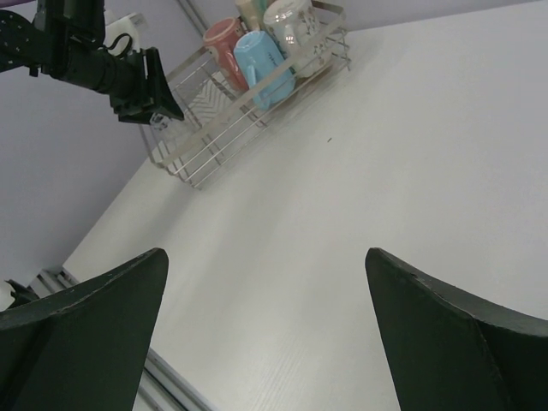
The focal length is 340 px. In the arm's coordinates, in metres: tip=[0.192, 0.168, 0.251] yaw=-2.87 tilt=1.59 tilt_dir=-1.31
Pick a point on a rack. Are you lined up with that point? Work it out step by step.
Rack: pixel (193, 139)
Going straight down, the gripper lands at: (387, 380)
Gap right in the image: about -0.207 m
Gap up in the image: about 0.357 m
Image right, in the arm's axes = (cos(yaw), sin(yaw)) = (cos(-2.87), sin(-2.87)) = (-0.963, -0.268)
Image up, in the arm's axes = (-sin(yaw), cos(yaw)) = (0.268, -0.963)
Move = gap right * image right + gap up * image up = -0.207 * (-0.963, -0.268) + 0.357 * (0.268, -0.963) = (0.295, -0.288) m
Goal = tip + move = (0.192, 0.168) + (0.295, -0.288) = (0.487, -0.120) m
Distance to move = sqrt(0.295^2 + (-0.288)^2) = 0.412 m
Lined up (within 0.02 m)? 0.412 >= 0.02, so no
